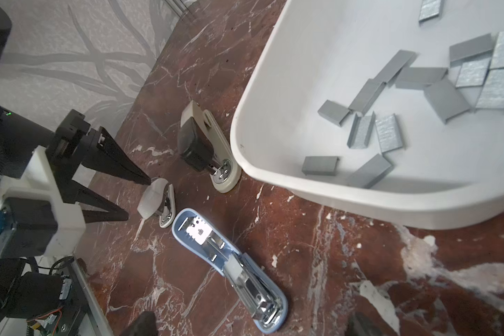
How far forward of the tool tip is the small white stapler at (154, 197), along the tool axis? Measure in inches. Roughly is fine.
roughly 8 in
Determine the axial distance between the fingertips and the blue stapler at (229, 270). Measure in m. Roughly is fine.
roughly 0.08 m
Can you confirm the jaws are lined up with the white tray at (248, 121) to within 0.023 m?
no
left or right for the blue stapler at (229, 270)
left
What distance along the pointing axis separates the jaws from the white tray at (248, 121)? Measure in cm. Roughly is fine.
roughly 12 cm
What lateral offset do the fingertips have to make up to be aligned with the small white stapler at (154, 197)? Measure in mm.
left: 111 mm
